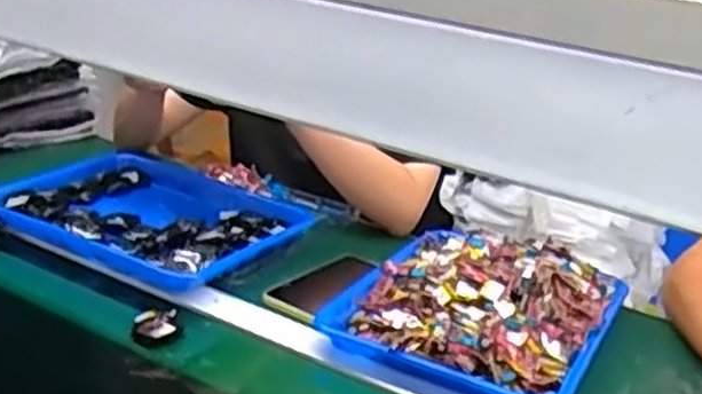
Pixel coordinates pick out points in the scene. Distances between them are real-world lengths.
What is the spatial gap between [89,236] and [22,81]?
1.229 feet

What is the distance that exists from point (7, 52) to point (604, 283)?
2.641ft

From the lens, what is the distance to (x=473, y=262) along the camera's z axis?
893mm

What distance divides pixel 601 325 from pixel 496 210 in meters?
0.741

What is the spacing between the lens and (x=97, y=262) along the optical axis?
0.917 metres

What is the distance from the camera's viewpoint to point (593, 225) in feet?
4.954

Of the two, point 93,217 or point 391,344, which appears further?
point 93,217

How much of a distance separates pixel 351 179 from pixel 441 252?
14.9 centimetres

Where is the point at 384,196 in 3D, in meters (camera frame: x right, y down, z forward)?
(0.040, -0.001, 1.059)

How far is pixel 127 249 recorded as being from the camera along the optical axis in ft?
3.000

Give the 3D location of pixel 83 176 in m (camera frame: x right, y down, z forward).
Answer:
(-0.324, -0.024, 1.065)

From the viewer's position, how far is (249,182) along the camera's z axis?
3.761 ft

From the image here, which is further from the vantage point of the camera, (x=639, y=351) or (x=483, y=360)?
(x=639, y=351)

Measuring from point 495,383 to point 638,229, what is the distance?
1.005 meters

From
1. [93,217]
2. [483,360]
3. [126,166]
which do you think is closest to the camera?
[483,360]

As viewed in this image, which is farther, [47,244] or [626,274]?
[626,274]

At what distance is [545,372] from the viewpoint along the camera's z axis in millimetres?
770

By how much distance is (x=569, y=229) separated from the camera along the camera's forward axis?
59.39 inches

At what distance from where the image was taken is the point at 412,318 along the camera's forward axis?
0.817m

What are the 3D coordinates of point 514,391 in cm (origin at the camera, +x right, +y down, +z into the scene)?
(14.0, 16.6, 75.0)

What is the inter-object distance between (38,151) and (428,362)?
72.2 cm

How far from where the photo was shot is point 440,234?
1.017 metres

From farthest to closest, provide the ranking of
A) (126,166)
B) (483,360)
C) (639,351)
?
(126,166) → (639,351) → (483,360)
